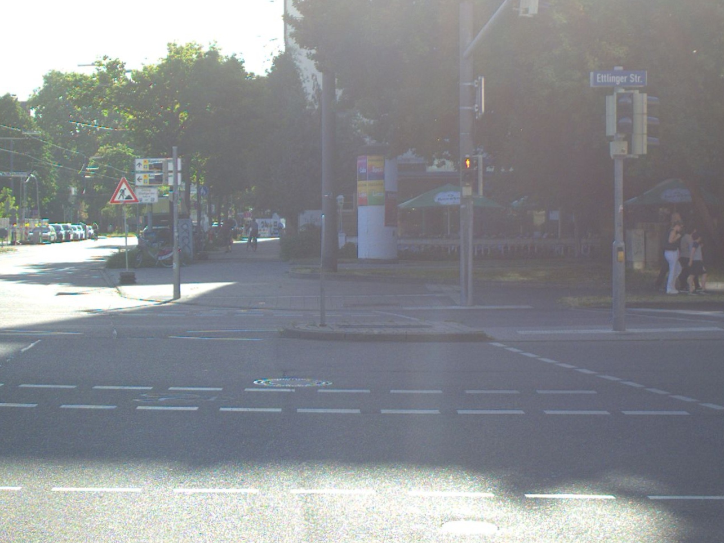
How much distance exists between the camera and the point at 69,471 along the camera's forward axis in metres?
12.3

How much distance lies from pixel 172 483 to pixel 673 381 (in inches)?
347

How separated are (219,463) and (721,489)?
3.27 metres

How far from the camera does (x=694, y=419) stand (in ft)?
52.9

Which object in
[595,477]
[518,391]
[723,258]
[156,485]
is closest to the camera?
[156,485]

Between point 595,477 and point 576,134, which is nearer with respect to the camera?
point 595,477

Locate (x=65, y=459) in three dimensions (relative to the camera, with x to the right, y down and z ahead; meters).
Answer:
(-1.98, 1.25, 12.87)

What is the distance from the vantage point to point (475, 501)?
1132 cm

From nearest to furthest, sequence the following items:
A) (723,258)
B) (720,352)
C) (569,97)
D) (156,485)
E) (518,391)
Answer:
(156,485) → (518,391) → (720,352) → (569,97) → (723,258)

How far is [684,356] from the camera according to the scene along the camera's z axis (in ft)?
72.4

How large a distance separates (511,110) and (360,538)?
4126cm

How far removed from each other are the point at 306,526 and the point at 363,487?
1680mm

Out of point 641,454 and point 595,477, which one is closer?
point 595,477

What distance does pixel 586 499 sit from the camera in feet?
38.2

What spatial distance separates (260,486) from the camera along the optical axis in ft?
38.8

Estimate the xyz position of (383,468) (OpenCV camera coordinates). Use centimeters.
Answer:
(14, 129, 1273)

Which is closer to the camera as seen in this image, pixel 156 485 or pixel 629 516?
pixel 629 516

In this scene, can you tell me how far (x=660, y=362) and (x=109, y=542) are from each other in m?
12.7

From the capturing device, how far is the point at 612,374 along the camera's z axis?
2006 centimetres

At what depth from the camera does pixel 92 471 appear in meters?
12.3

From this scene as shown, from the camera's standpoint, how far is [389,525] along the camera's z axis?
10.3m

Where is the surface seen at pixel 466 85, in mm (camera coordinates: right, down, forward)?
(2520, -4437, 46554)

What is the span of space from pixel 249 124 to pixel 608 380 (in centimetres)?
5650
